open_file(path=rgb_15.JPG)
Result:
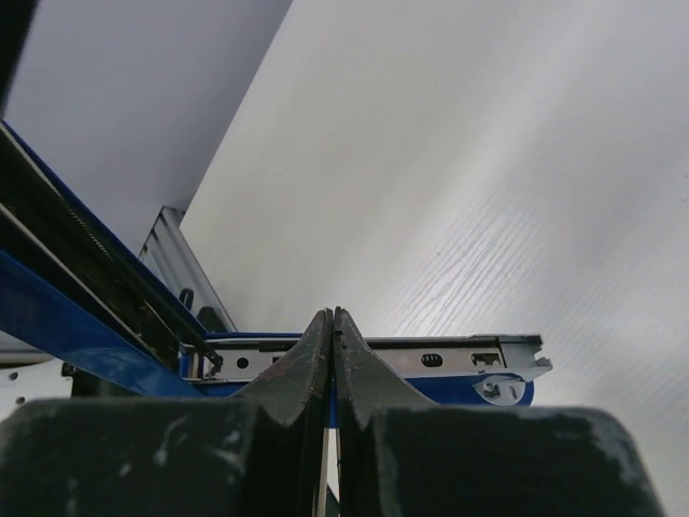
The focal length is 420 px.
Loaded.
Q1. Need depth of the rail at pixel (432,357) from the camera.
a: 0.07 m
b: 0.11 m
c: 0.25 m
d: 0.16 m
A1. d: 0.16 m

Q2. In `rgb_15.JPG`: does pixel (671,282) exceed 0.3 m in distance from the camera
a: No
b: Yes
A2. a: No

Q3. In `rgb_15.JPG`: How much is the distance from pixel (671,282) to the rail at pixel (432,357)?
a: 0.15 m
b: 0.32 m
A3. a: 0.15 m

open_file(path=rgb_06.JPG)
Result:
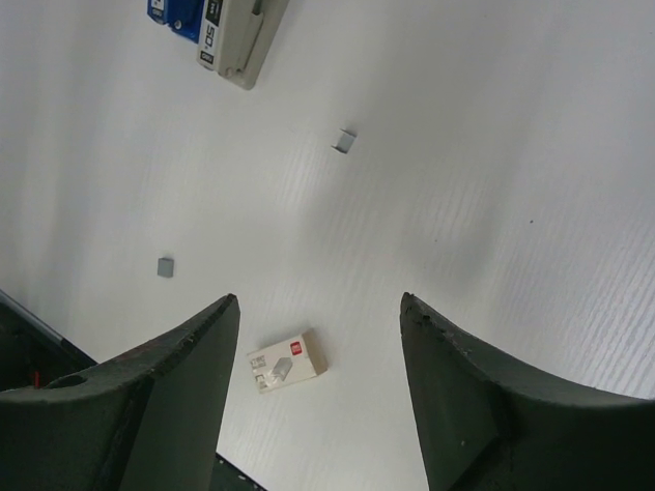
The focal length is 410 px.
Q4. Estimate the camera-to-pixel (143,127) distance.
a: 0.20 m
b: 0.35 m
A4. b: 0.35 m

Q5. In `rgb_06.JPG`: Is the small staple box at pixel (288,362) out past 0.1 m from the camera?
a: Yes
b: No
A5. a: Yes

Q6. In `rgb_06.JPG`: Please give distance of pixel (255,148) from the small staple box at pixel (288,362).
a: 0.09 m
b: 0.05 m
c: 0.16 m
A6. c: 0.16 m

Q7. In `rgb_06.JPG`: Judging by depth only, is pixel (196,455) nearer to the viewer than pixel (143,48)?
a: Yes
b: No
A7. a: Yes

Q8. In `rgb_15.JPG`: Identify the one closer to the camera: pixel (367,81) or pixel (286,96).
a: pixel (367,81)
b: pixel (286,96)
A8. a: pixel (367,81)

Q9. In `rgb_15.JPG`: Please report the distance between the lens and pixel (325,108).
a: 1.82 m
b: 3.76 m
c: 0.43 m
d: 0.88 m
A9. c: 0.43 m

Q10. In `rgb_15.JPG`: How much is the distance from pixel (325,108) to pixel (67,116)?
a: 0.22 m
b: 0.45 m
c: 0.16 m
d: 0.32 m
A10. d: 0.32 m

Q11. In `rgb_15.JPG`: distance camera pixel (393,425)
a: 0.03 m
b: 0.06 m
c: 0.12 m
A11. a: 0.03 m

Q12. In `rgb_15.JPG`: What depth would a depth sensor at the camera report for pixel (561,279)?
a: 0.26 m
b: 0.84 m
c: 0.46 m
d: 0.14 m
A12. a: 0.26 m

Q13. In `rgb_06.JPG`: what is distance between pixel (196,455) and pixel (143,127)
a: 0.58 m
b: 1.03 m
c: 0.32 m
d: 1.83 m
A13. c: 0.32 m

